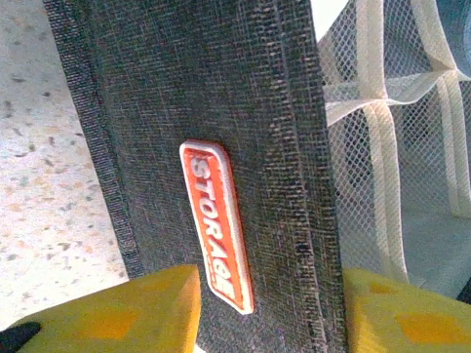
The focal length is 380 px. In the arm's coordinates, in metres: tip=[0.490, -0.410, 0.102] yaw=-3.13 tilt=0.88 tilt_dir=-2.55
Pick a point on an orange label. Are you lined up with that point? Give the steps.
Orange label: at (215, 226)
Spot straight below the gripper: (267, 287)
Offset right in the picture ~ -0.005 m
Offset up in the picture ~ 0.014 m
Picture right, in the arm's axes = (cos(yaw), sin(yaw)) = (cos(-3.13), sin(-3.13)) = (-1.000, -0.012)
Picture up, in the arm's axes = (-sin(yaw), cos(yaw)) = (0.012, -1.000)
Move = offset right * picture right + offset up * picture up = -0.005 * (-1.000, -0.012) + 0.014 * (0.012, -1.000) = (0.005, -0.014) m
Goal = tip + move = (0.490, -0.410) + (0.005, -0.014) = (0.495, -0.424) m
Distance to move = sqrt(0.005**2 + (-0.014)**2) = 0.015 m
Lined up (within 0.02 m)? 0.015 < 0.02, so yes
